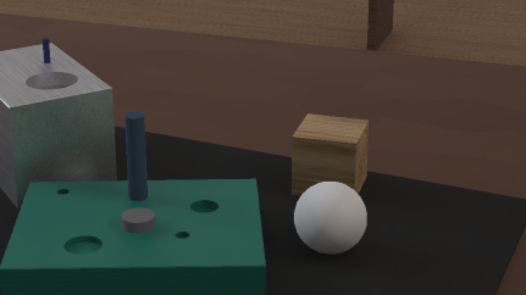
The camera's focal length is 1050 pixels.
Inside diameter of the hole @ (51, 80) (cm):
3.3 cm
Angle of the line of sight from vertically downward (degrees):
67 deg
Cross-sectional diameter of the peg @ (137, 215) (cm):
1.8 cm
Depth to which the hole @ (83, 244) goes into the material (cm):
0.4 cm
